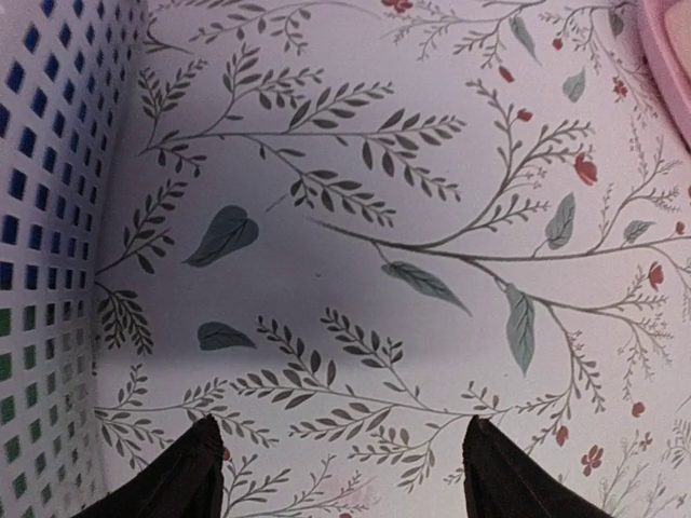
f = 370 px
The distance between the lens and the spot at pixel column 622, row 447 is 14 cm.
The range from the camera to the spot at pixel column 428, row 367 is 14 cm.
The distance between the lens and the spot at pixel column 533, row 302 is 15 cm.
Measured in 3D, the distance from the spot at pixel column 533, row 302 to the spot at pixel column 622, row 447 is 11 cm.
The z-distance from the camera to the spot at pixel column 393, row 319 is 14 cm.
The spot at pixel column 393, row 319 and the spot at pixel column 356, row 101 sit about 9 cm from each other.
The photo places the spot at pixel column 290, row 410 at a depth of 13 cm.
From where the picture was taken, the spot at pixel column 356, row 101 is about 15 cm away.
